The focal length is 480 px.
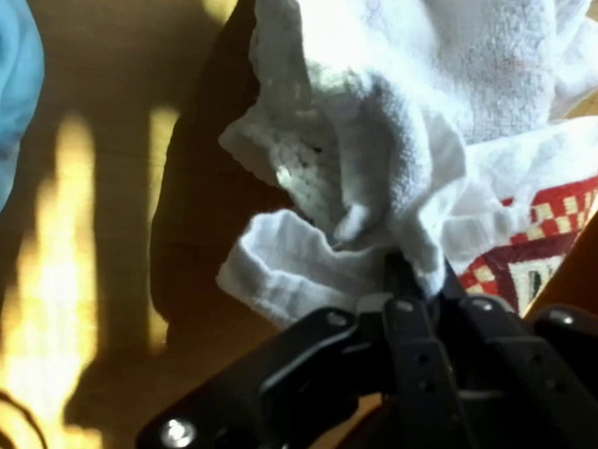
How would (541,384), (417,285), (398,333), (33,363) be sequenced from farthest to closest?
(33,363) → (417,285) → (398,333) → (541,384)

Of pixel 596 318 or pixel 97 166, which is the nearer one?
pixel 596 318

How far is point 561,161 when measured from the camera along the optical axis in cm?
17.0

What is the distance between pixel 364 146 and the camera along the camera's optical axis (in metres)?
0.160

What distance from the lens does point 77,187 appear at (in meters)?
0.277

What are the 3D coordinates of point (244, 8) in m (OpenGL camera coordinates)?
(-0.028, 0.110, -0.249)

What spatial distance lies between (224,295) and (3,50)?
0.185 metres

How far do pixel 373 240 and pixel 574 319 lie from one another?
0.067 meters

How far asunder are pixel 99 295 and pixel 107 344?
3.8cm

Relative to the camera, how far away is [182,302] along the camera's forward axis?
1.042 feet

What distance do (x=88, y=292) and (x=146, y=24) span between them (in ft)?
0.532

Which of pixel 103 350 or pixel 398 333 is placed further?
pixel 103 350

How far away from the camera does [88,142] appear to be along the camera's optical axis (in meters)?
0.267

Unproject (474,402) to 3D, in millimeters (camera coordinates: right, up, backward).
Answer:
(35, -35, -93)

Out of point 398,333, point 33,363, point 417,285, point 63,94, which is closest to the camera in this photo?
point 398,333

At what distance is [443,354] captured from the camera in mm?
98

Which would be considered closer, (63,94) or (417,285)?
(417,285)

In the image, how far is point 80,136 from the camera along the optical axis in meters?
0.266

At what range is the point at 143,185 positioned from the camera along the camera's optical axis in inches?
11.07

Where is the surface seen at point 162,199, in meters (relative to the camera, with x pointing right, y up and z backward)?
(-0.079, 0.014, -0.286)

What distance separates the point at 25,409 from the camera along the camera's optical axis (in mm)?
338

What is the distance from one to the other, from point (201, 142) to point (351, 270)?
149 mm

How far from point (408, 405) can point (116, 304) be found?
0.875ft
